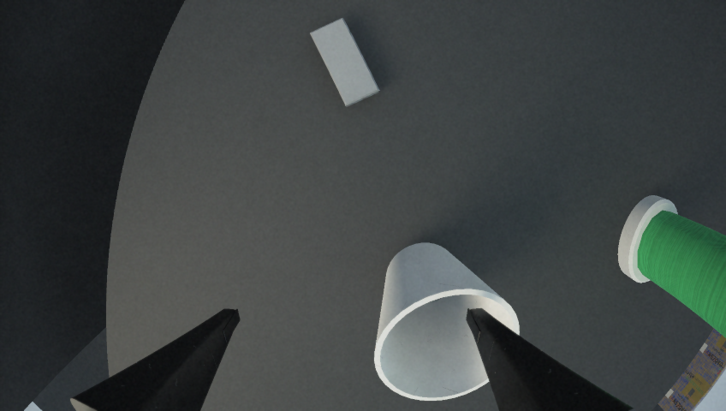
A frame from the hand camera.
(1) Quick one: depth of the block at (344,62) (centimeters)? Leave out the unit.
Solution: 18.1
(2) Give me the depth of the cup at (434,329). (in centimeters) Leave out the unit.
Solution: 21.1
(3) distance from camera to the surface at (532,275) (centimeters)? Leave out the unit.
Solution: 23.6
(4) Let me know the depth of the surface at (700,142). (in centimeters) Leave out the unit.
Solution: 20.1
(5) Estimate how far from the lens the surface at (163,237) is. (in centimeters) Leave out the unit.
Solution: 22.7
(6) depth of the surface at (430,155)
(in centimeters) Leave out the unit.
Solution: 21.1
